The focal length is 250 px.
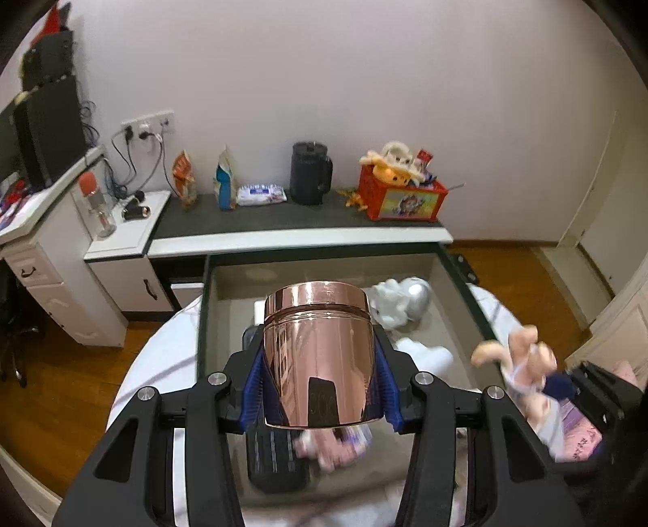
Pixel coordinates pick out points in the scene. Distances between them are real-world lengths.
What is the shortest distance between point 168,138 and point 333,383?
1.055 meters

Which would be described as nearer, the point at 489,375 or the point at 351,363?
the point at 351,363

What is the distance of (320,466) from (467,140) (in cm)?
136.7

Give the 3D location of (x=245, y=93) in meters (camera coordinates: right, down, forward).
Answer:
(-0.263, -0.627, 0.716)

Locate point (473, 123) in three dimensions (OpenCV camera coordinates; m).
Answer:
(0.766, -0.703, 0.902)

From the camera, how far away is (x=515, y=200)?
131.8cm

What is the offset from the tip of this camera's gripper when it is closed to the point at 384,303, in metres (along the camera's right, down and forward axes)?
(0.067, 0.002, 0.111)

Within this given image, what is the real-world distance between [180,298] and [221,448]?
3.154ft

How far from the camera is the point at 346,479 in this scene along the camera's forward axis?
0.153 m

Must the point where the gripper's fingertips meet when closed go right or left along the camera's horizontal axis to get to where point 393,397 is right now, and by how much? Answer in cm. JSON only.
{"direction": "right", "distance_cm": 2.6}

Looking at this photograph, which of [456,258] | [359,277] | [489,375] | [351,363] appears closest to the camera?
[351,363]

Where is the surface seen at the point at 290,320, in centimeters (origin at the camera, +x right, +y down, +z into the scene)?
(-0.9, 1.9, 8.5)

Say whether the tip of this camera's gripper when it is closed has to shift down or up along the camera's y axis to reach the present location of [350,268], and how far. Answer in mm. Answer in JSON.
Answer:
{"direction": "up", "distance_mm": 32}

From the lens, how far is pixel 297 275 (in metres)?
0.279

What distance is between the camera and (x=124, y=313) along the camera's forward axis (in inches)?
34.99

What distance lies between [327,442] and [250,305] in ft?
0.543

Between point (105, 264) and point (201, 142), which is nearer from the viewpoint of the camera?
point (105, 264)

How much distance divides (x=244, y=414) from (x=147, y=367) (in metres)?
0.212

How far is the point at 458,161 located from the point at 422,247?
110.0 centimetres

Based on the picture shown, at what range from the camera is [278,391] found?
74 mm

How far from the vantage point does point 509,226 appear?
1507mm

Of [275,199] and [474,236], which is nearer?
[275,199]

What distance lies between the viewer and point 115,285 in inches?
29.40

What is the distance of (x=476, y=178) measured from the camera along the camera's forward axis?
1150mm

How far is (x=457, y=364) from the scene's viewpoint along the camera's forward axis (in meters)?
0.237

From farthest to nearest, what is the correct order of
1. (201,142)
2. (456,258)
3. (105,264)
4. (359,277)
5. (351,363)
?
(456,258) > (201,142) > (105,264) > (359,277) > (351,363)

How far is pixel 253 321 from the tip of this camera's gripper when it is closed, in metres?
0.143
